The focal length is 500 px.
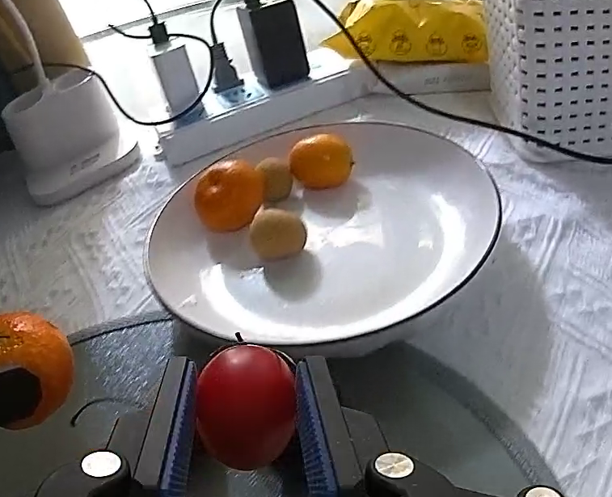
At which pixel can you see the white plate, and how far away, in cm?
(412,229), 25.3 cm

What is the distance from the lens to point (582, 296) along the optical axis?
0.207 metres

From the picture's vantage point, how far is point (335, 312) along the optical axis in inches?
8.66

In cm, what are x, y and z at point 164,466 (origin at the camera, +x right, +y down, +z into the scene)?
(-2.4, 3.9, 7.9)

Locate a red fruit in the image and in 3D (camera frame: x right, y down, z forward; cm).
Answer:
(246, 406), at (-1.4, 3.8, 11.7)

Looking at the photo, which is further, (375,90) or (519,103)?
(375,90)

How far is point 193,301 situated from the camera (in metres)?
0.230

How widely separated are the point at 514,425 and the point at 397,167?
6.60 inches

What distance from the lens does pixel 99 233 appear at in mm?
319

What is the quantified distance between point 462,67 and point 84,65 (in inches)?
13.05

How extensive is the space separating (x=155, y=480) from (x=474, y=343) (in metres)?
0.161

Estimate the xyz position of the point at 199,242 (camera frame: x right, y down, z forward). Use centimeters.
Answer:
(-5.9, -0.4, 27.1)

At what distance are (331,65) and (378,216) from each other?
18.6 centimetres

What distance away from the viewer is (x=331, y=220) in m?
0.273

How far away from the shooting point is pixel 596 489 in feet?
0.465

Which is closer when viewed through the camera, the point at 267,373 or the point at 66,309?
the point at 267,373

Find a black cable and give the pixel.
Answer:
(610, 157)

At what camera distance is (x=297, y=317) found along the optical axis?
221 millimetres

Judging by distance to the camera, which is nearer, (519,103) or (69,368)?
(69,368)

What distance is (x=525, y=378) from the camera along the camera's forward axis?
0.185 metres
